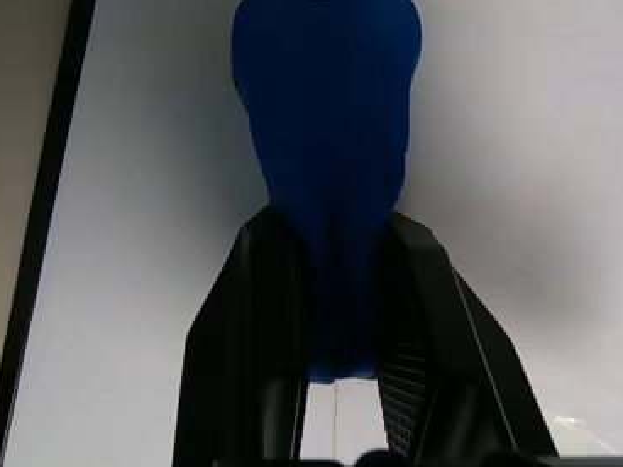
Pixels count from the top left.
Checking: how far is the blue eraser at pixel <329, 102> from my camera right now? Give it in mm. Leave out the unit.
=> 121
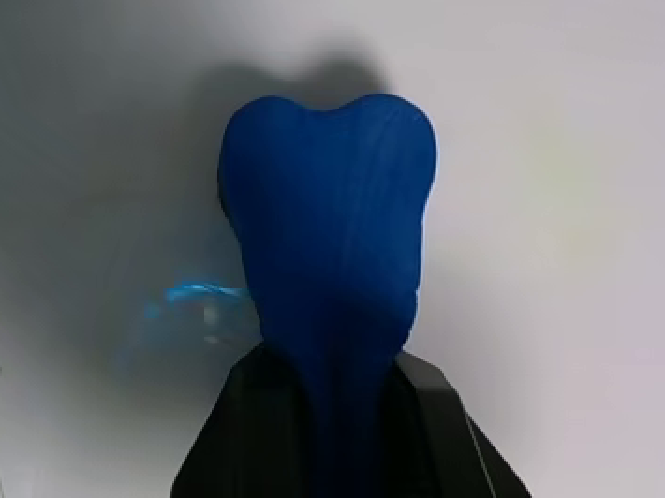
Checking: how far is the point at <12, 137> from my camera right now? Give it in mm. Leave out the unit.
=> 131
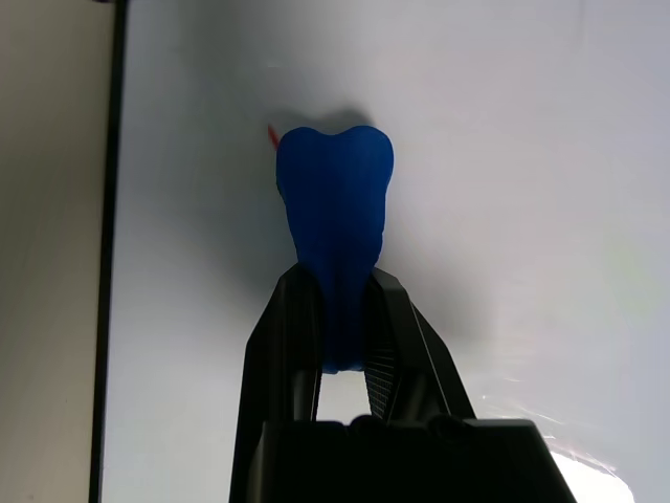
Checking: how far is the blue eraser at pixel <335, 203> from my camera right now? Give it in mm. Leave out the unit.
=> 121
